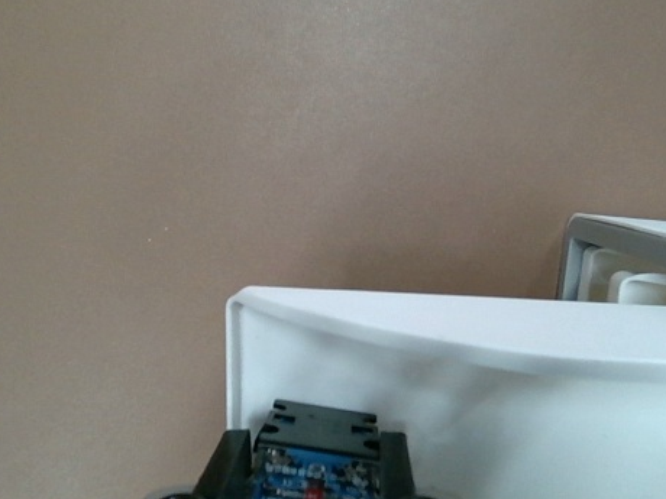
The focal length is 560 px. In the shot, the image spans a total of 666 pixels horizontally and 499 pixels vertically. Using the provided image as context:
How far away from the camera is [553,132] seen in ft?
0.967

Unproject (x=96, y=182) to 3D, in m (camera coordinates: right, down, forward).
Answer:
(-0.132, -0.037, 0.318)

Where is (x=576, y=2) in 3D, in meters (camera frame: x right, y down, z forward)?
(0.125, -0.127, 0.283)

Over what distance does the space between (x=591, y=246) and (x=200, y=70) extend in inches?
8.75

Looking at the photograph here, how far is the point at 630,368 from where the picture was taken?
116 millimetres

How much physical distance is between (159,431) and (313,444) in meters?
0.225

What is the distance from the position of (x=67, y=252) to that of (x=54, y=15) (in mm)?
129

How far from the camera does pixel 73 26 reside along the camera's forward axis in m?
0.305

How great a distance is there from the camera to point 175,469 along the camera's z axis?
0.344 m

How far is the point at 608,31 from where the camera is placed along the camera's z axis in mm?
284

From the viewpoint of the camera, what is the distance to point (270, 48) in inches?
11.78

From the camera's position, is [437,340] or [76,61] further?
[76,61]

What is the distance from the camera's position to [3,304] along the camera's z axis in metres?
0.334

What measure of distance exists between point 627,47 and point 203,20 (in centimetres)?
22.2

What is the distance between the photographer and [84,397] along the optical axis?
34.0 centimetres

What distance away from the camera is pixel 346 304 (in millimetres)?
148

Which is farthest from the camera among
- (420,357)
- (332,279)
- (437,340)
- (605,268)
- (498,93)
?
(332,279)

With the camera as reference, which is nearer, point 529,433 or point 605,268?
point 529,433

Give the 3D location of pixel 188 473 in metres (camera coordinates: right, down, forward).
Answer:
(-0.089, 0.138, 0.344)

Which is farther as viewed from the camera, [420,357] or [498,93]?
[498,93]

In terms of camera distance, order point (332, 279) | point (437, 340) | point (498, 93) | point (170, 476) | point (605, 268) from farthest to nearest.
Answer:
1. point (170, 476)
2. point (332, 279)
3. point (498, 93)
4. point (605, 268)
5. point (437, 340)

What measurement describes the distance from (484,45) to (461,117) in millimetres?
38

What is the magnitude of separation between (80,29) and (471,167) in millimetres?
222
